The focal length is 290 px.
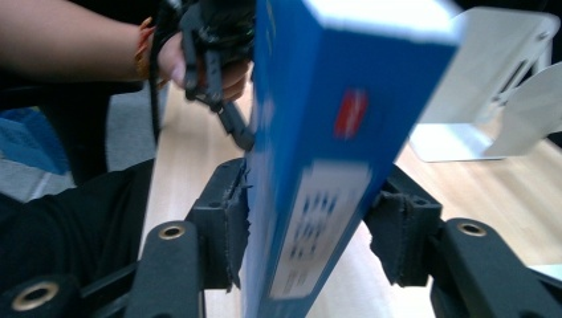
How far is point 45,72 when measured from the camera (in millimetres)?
334

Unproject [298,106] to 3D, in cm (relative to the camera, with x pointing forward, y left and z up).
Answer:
(7.2, -0.5, 1.3)

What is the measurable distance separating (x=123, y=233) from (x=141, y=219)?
2.5cm

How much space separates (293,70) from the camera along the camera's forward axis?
74mm

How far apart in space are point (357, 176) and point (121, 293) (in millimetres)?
60

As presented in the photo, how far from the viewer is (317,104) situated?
7.0 cm

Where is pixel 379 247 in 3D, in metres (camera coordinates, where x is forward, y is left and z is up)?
(0.086, -0.030, -0.026)

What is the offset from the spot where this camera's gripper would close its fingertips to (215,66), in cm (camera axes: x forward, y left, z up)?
(12.2, 6.2, 8.2)

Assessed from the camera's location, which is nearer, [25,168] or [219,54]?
[219,54]

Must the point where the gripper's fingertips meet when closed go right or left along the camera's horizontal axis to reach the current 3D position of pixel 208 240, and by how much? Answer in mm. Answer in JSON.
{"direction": "left", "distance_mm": 27}

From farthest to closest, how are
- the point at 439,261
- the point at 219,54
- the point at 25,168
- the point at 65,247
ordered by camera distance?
the point at 25,168 > the point at 65,247 > the point at 219,54 > the point at 439,261

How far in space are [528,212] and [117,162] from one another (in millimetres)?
1227

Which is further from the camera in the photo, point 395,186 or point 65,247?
point 65,247

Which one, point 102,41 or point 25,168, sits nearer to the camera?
point 102,41

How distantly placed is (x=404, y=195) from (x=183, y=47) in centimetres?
21.8

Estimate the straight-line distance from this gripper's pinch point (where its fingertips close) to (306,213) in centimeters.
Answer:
3.4

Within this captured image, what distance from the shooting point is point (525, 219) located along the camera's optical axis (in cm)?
33.8

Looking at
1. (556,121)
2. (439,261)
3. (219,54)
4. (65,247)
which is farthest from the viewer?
(556,121)

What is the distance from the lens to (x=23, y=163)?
1.073 m

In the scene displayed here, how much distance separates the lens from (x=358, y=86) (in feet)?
0.224

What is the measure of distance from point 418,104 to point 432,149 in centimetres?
39.2

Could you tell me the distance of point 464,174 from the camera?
1.266 ft

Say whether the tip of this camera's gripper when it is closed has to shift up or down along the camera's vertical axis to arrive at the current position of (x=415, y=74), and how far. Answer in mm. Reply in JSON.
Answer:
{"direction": "up", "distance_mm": 26}

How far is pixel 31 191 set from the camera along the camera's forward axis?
984 mm

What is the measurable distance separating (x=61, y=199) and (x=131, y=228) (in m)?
0.103

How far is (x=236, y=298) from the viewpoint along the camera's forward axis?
0.243 m

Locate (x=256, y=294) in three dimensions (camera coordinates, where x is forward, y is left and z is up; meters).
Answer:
(0.136, 0.011, -0.064)
